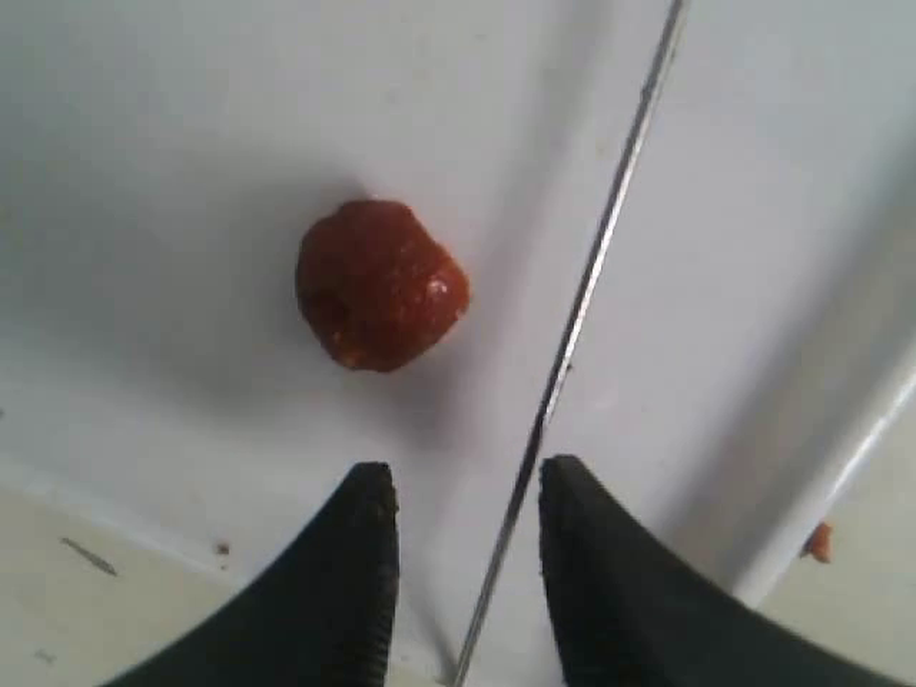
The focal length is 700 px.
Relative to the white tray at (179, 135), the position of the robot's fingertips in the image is lower.
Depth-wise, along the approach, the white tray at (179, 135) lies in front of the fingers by 3.1 cm.
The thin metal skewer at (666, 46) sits 8.5 cm from the gripper's fingertips.
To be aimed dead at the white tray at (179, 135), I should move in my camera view up.
